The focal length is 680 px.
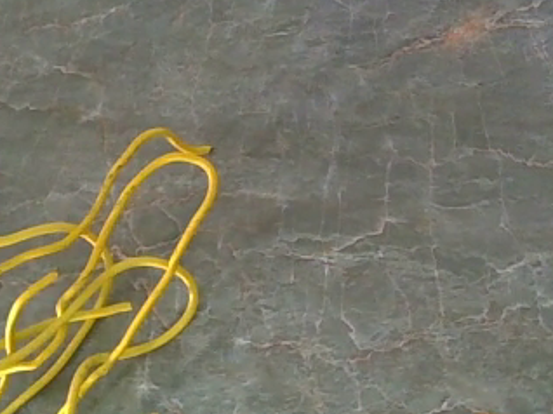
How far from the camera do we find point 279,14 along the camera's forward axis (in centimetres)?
26.8

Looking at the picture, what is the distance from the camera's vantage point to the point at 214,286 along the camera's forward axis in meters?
0.237

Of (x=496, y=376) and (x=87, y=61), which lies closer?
(x=496, y=376)

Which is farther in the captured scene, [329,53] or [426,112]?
[329,53]

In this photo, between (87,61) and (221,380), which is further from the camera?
(87,61)

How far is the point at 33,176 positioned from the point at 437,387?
0.190 m

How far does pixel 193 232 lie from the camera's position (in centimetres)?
24.8

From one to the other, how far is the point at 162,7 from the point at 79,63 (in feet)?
0.150

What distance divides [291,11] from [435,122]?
80 mm

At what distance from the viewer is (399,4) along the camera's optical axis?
0.804 feet

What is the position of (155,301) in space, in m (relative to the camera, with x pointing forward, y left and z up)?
(0.245, 0.043, -0.034)

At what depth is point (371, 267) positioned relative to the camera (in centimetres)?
21.5

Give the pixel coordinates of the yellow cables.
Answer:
[82, 305]

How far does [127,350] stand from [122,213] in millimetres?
54

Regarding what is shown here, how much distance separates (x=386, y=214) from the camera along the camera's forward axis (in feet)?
0.718

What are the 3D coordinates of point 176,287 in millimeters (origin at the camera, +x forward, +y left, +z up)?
(244, 35, -28)

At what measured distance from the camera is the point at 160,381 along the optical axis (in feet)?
0.765

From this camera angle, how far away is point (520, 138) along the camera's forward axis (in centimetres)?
20.8
